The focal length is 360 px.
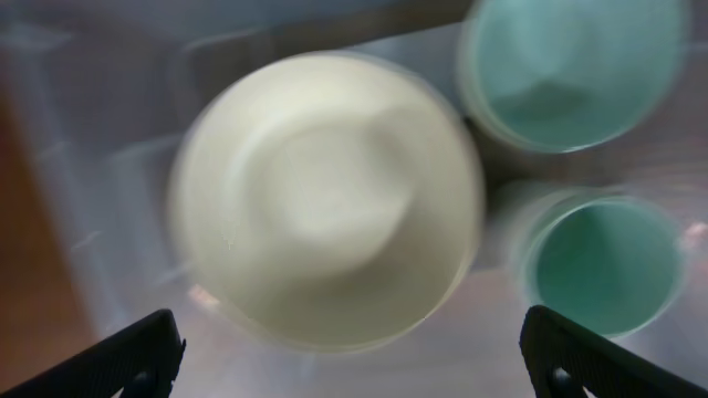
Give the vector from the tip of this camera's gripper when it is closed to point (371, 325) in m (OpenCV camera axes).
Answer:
(0.012, 0.058, 0.166)

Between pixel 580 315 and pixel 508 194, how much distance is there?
0.413 ft

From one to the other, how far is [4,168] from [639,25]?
1.710ft

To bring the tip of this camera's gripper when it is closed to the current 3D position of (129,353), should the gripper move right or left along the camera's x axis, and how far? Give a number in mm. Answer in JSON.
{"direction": "left", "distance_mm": 46}

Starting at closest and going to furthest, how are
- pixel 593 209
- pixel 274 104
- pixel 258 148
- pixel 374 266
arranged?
1. pixel 593 209
2. pixel 274 104
3. pixel 258 148
4. pixel 374 266

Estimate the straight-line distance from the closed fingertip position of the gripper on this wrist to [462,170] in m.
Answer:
0.17

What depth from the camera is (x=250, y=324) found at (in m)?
0.27

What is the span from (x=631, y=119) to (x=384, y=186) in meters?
0.17

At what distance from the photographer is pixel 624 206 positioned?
0.582 ft

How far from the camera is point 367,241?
296 millimetres

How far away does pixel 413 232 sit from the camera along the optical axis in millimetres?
284

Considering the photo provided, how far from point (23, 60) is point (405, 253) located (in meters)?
0.27

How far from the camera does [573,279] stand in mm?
215

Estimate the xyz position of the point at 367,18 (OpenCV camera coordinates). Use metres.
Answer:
(0.009, -0.142, 0.278)

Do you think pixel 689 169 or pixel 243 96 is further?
pixel 689 169

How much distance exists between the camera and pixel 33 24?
188 millimetres

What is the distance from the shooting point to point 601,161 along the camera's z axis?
291mm

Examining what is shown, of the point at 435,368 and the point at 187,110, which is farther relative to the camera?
the point at 435,368

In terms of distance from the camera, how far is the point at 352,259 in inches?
11.71

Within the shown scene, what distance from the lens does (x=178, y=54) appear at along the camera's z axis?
0.963ft

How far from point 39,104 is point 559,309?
1.059ft

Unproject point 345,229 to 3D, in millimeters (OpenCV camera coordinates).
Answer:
(-8, 24, 294)

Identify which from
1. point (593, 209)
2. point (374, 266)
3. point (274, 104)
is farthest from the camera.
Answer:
point (374, 266)

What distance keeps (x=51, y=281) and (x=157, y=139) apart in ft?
0.72

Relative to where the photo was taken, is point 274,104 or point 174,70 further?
point 174,70

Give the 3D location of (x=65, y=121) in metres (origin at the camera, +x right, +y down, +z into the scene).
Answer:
(-0.179, -0.049, 0.219)

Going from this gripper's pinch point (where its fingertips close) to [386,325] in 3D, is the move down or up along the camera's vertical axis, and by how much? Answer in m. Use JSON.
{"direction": "down", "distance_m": 0.056}
